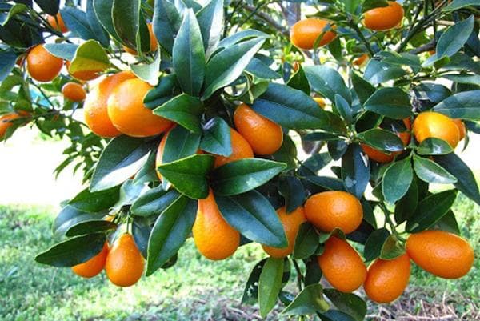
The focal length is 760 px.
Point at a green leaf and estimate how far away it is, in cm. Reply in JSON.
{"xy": [296, 110], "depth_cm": 48.6}
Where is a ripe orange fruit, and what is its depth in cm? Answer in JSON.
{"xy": [214, 231], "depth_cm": 46.0}
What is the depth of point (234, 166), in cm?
45.1
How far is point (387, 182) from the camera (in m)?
0.50
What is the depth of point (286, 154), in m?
0.54
